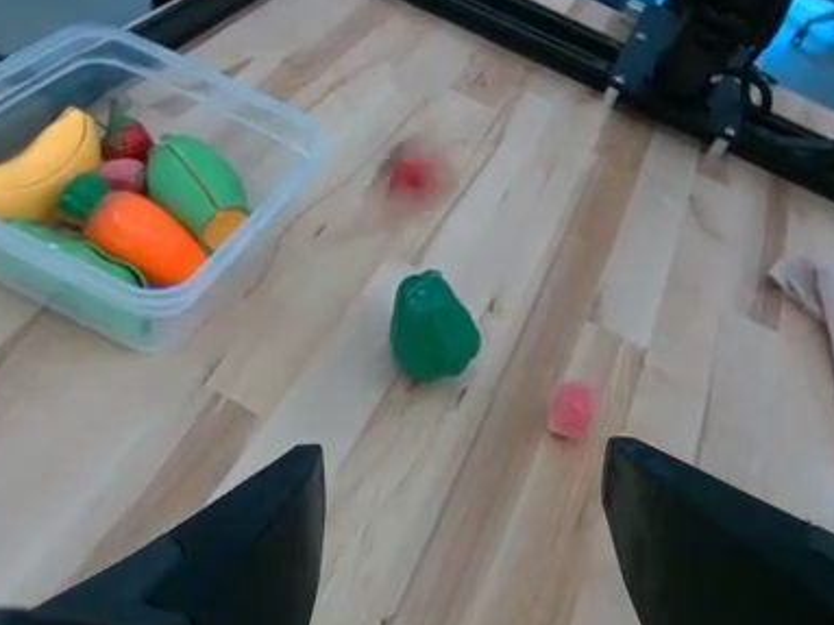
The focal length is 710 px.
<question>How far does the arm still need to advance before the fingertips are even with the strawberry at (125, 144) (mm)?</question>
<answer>Roughly 336 millimeters ahead of the tips.</answer>
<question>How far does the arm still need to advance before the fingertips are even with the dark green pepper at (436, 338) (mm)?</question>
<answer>Roughly 251 millimeters ahead of the tips.</answer>
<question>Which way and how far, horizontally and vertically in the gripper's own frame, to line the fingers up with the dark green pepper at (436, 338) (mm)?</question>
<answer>Move the gripper 10 millimeters to the right and 65 millimeters down.</answer>
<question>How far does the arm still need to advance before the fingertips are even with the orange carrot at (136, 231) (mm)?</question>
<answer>Roughly 267 millimeters ahead of the tips.</answer>
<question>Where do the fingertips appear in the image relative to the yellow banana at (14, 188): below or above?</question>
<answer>In the image, the fingertips are below the yellow banana at (14, 188).</answer>
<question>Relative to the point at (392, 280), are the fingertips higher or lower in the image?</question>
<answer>The fingertips are lower in the image.</answer>
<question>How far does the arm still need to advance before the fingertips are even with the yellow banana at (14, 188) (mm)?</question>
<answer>Roughly 273 millimeters ahead of the tips.</answer>
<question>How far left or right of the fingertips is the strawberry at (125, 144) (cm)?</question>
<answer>Looks like 17.2 centimeters to the left.</answer>
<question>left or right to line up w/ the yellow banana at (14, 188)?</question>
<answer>Left, judging by the image.</answer>
